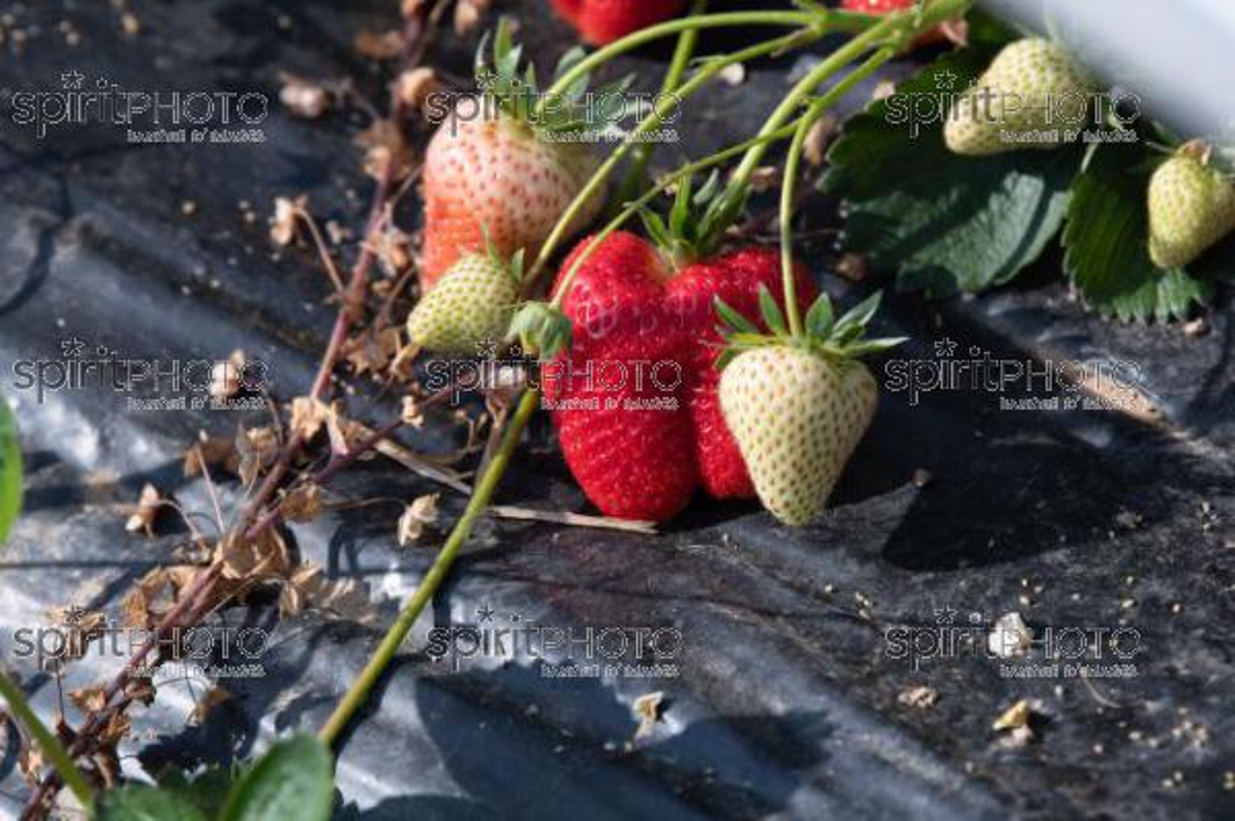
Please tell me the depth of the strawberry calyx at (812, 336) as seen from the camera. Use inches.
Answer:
Roughly 17.5 in.
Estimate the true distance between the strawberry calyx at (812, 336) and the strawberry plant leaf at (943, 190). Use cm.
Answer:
Roughly 7.7 cm.
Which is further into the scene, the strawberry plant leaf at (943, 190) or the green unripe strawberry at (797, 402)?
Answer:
The strawberry plant leaf.
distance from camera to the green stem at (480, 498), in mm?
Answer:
Roughly 457 mm.
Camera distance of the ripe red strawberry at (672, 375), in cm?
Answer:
Roughly 45.8 cm.
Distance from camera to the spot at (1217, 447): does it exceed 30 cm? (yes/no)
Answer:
Yes.
